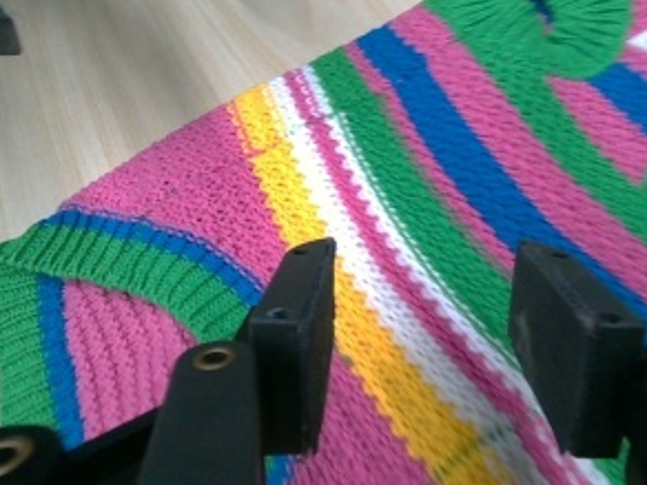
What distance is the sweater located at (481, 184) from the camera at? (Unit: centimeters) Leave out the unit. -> 13.6
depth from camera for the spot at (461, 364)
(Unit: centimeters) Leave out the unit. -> 11.7
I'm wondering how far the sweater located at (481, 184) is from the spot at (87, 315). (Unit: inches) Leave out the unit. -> 5.0
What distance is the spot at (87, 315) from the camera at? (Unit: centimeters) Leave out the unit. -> 15.7
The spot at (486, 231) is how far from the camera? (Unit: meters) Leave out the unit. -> 0.130
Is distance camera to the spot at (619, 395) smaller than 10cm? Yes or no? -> yes
